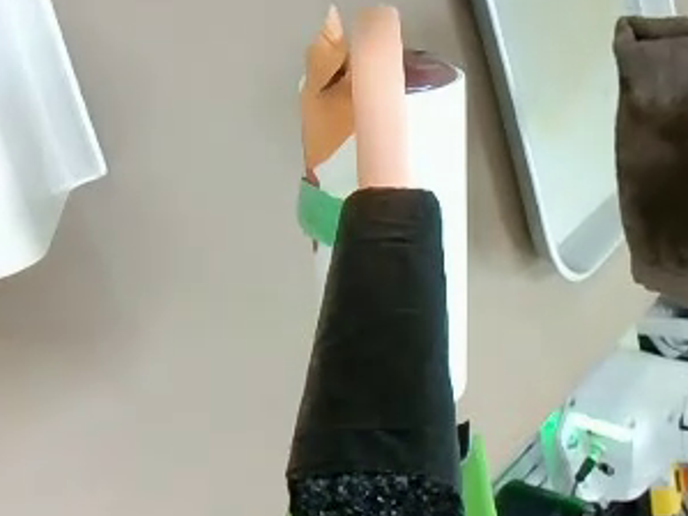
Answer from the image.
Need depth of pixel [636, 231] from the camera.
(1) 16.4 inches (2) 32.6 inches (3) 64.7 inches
(1) 16.4 inches

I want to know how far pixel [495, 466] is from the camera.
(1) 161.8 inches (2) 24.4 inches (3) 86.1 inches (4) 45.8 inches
(2) 24.4 inches

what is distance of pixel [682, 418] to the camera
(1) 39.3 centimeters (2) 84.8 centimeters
(2) 84.8 centimeters

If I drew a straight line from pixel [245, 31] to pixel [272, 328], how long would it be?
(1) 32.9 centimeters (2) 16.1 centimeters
(2) 16.1 centimeters

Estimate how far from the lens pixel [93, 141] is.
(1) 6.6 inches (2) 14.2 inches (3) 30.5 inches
(2) 14.2 inches

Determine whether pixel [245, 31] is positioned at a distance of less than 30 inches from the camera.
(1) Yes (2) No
(1) Yes

